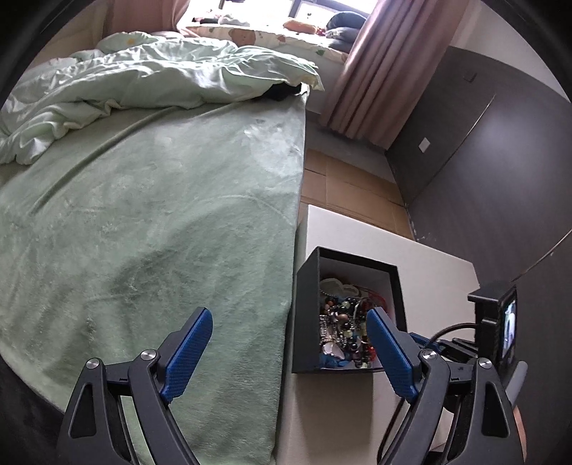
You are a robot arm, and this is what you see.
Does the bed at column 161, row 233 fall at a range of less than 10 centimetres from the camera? no
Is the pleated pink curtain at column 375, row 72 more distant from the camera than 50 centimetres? yes
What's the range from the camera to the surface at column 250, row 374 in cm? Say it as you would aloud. eighteen centimetres
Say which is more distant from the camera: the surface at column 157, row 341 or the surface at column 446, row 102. the surface at column 446, row 102
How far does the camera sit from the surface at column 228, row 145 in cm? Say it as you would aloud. thirty-six centimetres
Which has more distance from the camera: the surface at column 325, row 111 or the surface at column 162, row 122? the surface at column 325, row 111
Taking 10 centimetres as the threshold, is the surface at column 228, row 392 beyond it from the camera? yes
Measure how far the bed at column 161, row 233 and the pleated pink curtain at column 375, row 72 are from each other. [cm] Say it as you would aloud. one hundred fifty-four centimetres
